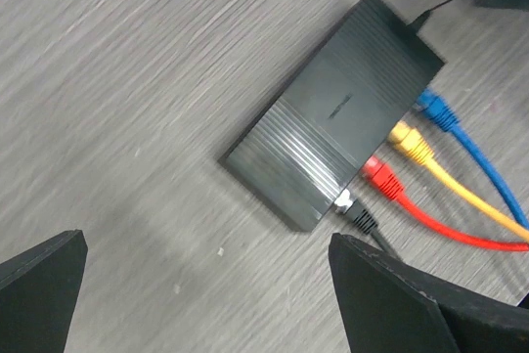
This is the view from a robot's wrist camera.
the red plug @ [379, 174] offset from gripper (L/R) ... 11 centimeters right.
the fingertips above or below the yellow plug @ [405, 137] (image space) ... Below.
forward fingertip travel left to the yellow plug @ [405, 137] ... 11 centimeters.
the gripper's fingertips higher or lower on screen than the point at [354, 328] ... Higher.
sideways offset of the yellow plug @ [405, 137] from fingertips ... 12 centimeters right.
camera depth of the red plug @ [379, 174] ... 26 centimeters.
